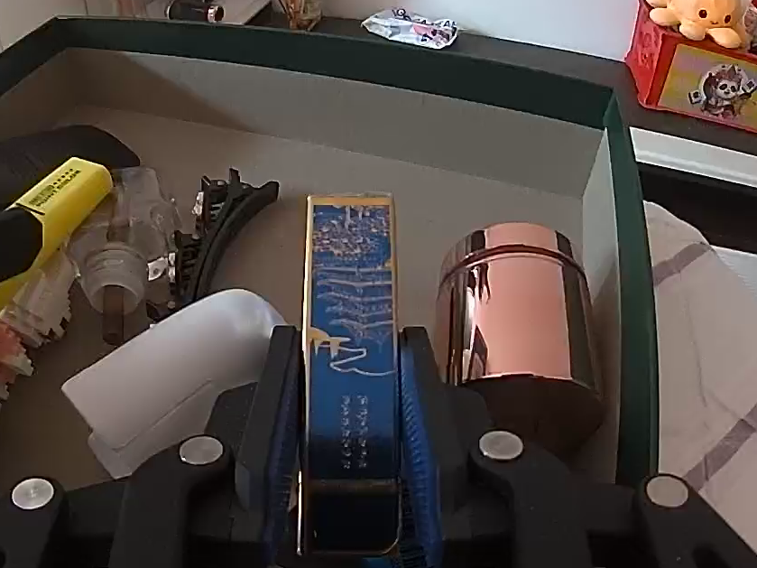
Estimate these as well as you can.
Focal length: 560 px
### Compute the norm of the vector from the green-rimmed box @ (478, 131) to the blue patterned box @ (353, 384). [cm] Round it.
Estimated: 15 centimetres.

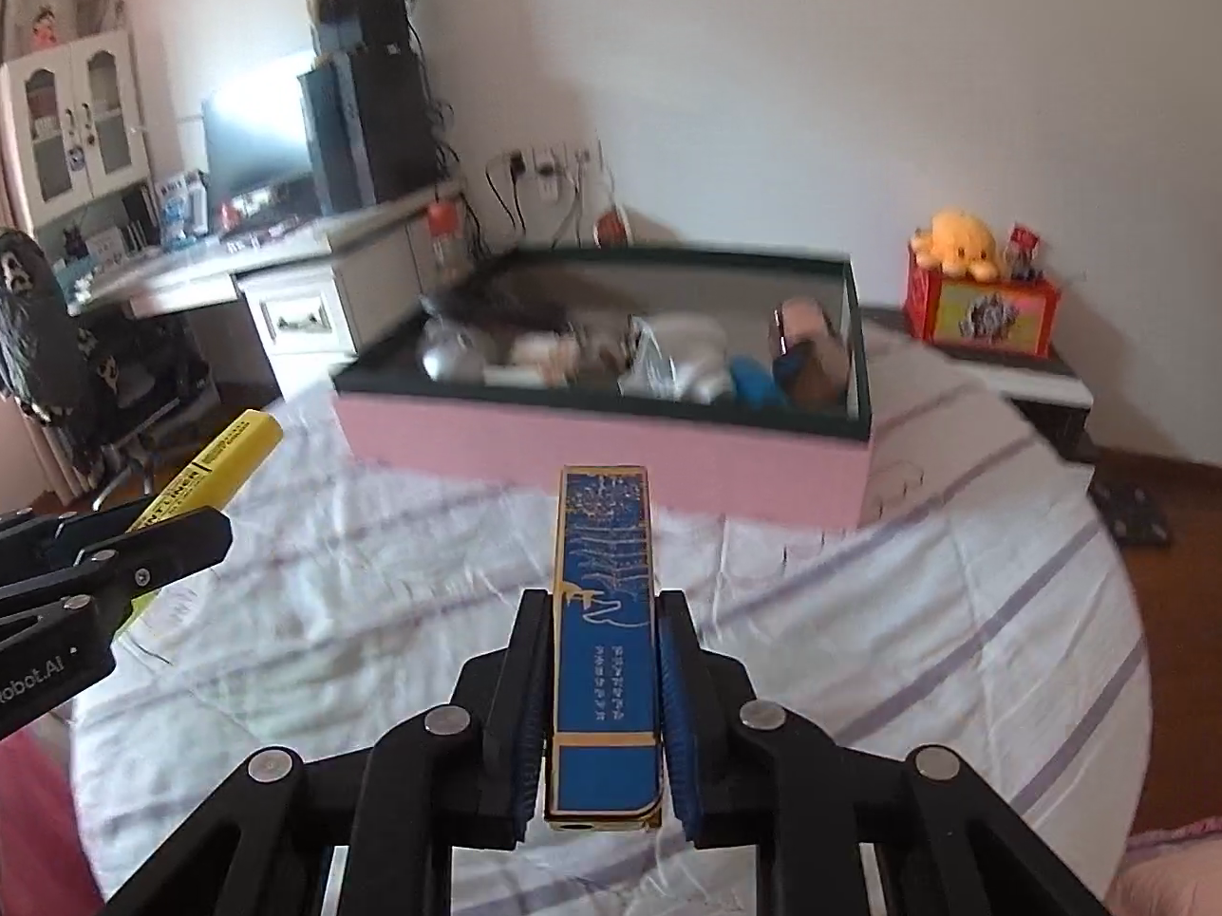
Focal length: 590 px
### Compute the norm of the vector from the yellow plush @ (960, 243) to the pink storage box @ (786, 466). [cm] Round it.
Estimated: 106 centimetres.

